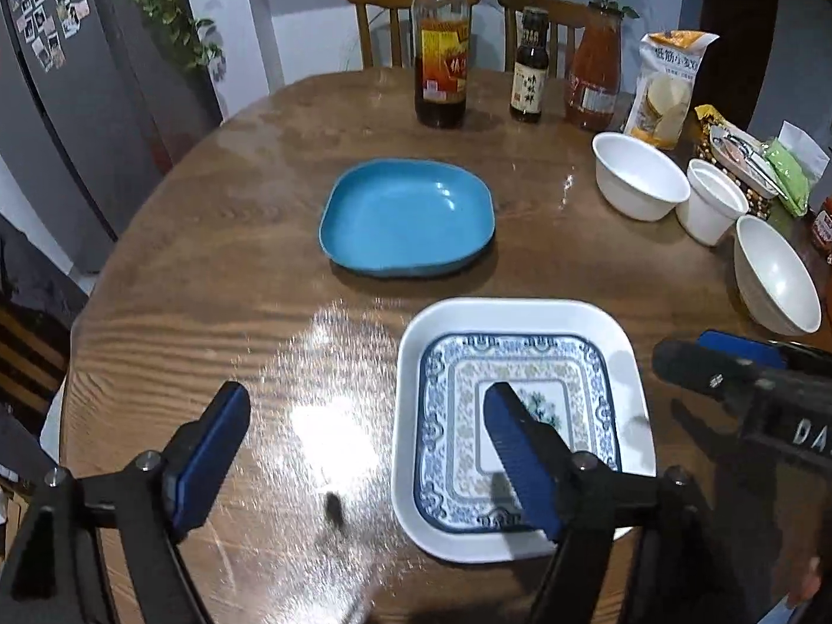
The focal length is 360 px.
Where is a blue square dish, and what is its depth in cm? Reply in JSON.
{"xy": [408, 216], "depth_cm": 29.7}
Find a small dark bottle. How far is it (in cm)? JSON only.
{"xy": [528, 69], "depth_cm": 35.1}
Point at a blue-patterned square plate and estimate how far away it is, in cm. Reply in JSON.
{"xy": [523, 378], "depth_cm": 19.5}
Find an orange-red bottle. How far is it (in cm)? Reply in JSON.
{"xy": [595, 75], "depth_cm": 33.2}
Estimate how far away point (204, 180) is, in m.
0.378
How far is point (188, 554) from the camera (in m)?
0.149
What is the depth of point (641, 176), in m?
0.304
